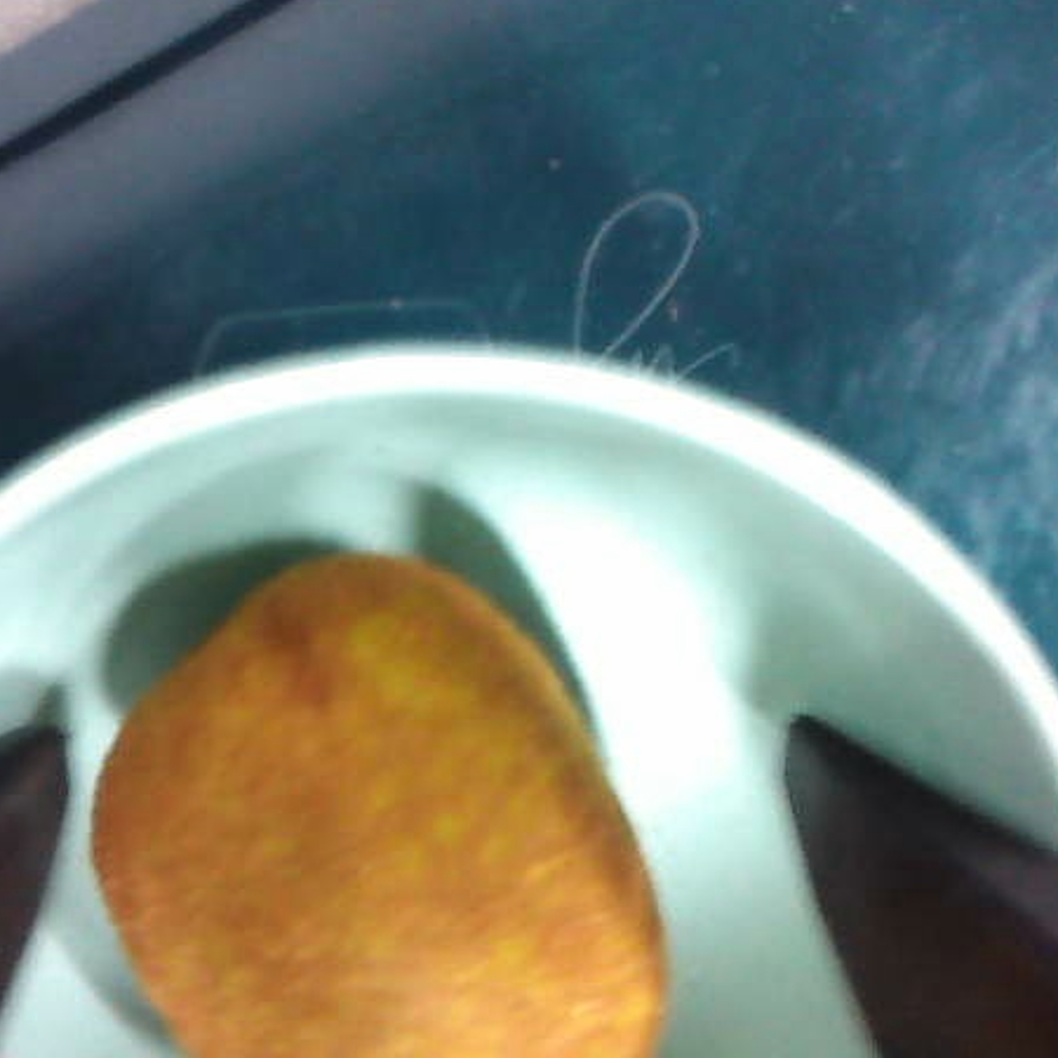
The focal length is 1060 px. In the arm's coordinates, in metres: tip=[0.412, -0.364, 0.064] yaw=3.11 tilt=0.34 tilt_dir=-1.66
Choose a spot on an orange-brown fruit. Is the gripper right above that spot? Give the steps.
Orange-brown fruit: at (367, 812)
Where the gripper would land: (439, 751)
Gap right in the image ≈ -0.008 m
Gap up in the image ≈ -0.002 m
Image right, in the arm's axes = (cos(yaw), sin(yaw)) = (cos(3.11), sin(3.11)) = (-1.000, 0.032)
Image up, in the arm's axes = (-sin(yaw), cos(yaw)) = (-0.032, -1.000)
Move = gap right * image right + gap up * image up = -0.008 * (-1.000, 0.032) + (-0.002) * (-0.032, -1.000) = (0.008, 0.002) m
Goal = tip + move = (0.412, -0.364) + (0.008, 0.002) = (0.420, -0.362) m
Length of the move = sqrt(0.008^2 + 0.002^2) = 0.008 m
Lined up (within 0.02 m)? 0.008 < 0.02, so yes
